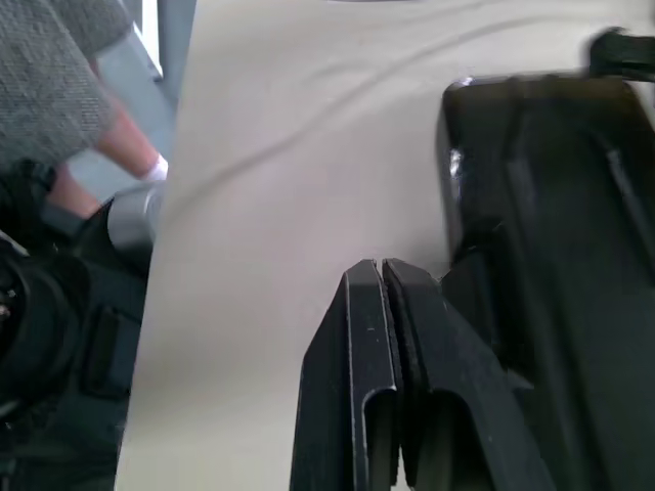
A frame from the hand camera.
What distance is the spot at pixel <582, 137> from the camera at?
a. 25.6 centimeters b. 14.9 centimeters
b
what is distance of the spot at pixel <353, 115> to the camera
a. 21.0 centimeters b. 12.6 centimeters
a
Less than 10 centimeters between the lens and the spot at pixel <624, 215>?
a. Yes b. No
b
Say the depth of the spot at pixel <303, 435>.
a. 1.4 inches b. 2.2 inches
b
